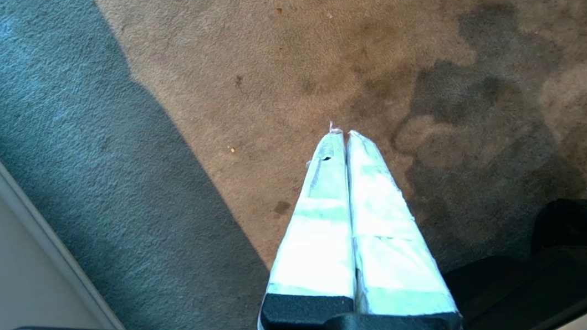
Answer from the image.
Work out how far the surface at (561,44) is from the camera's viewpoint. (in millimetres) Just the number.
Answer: 440
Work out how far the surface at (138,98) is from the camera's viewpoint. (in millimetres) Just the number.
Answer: 501
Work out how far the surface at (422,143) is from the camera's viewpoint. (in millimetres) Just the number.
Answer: 486
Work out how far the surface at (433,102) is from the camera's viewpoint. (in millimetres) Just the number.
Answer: 472
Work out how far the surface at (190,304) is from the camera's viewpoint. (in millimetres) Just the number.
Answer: 575
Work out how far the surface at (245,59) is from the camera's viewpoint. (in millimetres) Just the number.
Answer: 477
